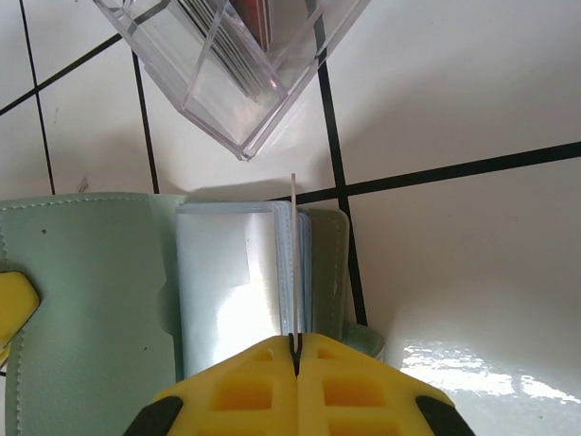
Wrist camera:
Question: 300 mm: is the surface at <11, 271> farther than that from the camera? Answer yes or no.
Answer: No

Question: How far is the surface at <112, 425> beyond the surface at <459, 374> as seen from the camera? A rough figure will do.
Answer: 22 mm

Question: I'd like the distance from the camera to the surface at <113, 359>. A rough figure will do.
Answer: 147 mm

